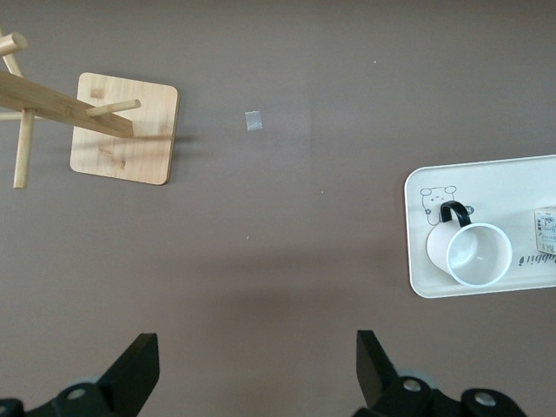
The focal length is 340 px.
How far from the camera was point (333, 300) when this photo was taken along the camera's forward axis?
56.8 cm

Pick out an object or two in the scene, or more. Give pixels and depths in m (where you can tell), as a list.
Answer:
- milk (548, 230)
- tray (487, 178): 0.549 m
- wooden rack (122, 130): 0.503 m
- cup (477, 255): 0.559 m

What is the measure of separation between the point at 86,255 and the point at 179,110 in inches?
11.43

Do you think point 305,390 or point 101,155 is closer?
point 101,155

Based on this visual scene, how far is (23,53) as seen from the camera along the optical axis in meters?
0.539

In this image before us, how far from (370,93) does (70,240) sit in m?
0.554

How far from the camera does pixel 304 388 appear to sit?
1.902 ft

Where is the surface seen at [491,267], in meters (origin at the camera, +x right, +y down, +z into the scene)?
(0.332, 0.087, 0.527)

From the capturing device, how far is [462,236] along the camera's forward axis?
555 mm

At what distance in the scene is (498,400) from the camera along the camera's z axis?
0.305 ft

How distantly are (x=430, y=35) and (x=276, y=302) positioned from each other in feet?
1.645

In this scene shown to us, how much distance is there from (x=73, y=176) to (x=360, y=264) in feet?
1.643

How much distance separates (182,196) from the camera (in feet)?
1.826

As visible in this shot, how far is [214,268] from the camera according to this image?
56.5 cm

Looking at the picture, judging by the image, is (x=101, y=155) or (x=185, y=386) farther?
(x=185, y=386)

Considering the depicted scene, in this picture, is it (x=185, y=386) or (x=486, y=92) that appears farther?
(x=185, y=386)

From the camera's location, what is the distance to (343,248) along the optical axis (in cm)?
56.1

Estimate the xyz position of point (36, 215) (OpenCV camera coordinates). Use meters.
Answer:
(-0.411, 0.005, 0.561)
